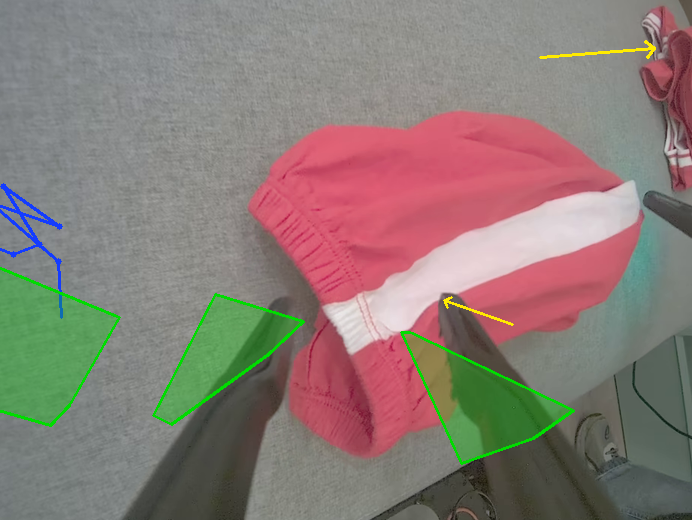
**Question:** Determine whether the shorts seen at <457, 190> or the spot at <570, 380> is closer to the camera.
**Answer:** shorts seen at <457, 190>

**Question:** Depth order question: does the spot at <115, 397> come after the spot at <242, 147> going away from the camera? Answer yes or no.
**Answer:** no

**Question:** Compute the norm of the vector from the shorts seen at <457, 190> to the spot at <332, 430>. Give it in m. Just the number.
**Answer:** 0.116

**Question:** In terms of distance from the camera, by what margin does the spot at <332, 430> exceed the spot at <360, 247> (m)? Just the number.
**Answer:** 0.021

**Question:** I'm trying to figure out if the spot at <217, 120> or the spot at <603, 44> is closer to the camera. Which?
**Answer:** spot at <217, 120>

